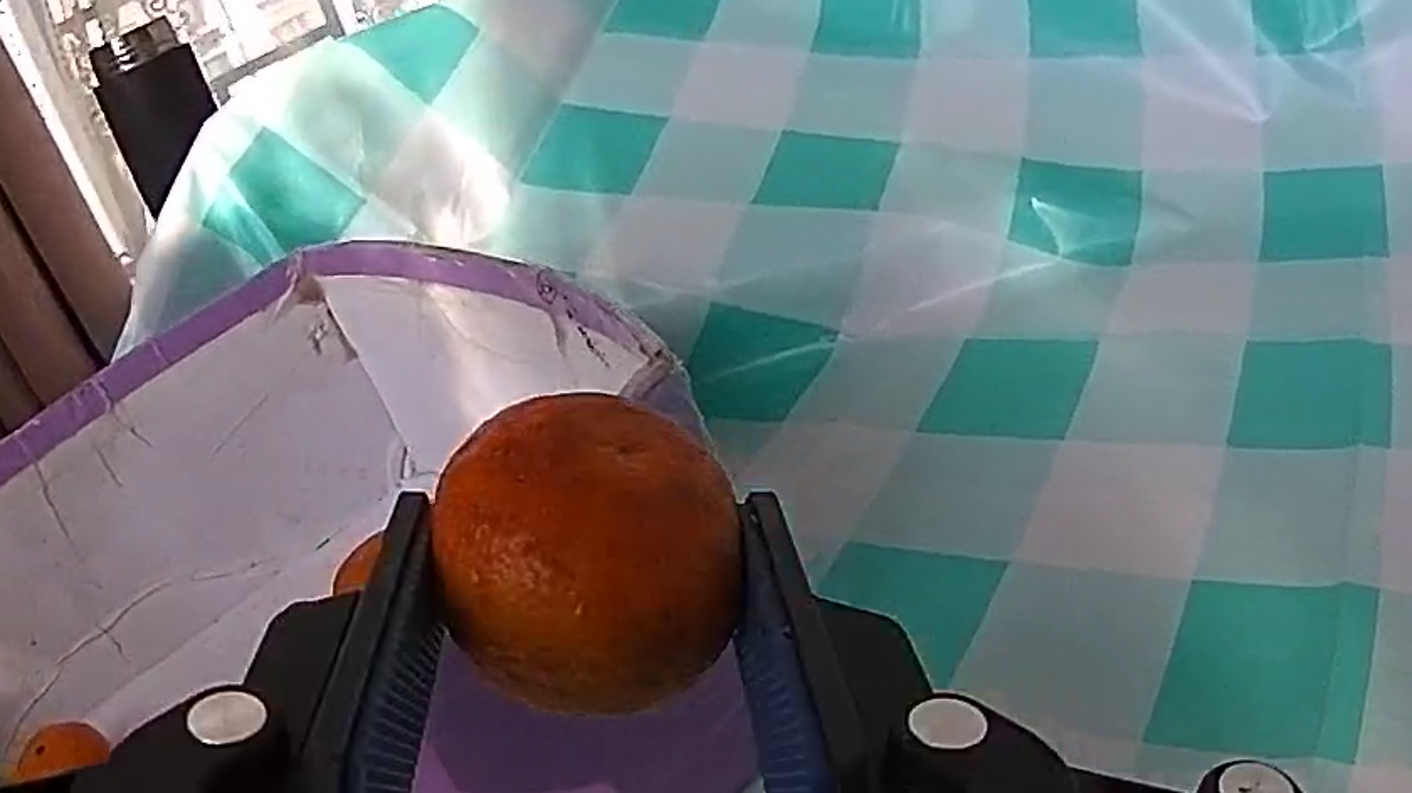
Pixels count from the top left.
Which side edge, right or left, would the teal checked cloth near column 1303, row 267 leave the frame through if it took the longest horizontal path out?
Left.
In a right-to-left scan of the image, is the teal checked cloth near column 1303, row 267 met after or before the midpoint?
Before.
